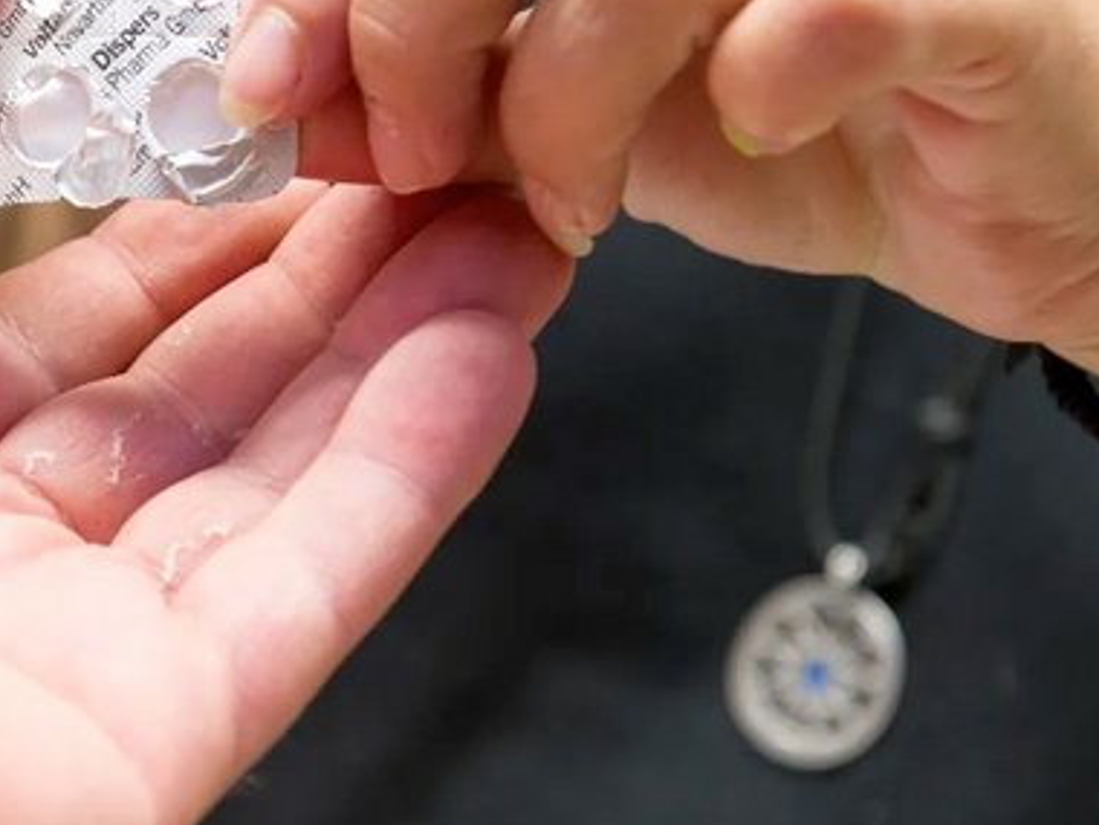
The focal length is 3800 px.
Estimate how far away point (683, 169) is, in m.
0.457
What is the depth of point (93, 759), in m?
0.398
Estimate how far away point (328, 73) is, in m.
0.441
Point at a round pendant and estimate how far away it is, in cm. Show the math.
Position in the image: (817, 673)
Edge pixels: (779, 762), (851, 583)
Apparent size = √((851 − 779)² + (762 − 583)²) = 193 px
Physical size ≈ 2.7 cm
Distance = focal length × physical size / apparent size = 3800 × 2.7 / 193 = 53.2 cm
